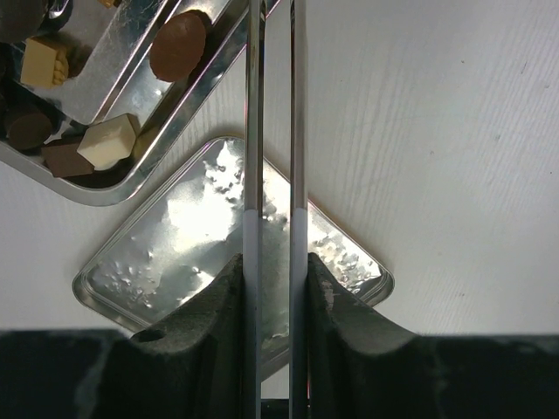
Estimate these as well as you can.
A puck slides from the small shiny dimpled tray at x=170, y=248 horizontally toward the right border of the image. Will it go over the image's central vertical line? Yes.
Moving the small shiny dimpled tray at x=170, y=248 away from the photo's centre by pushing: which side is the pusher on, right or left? Right.
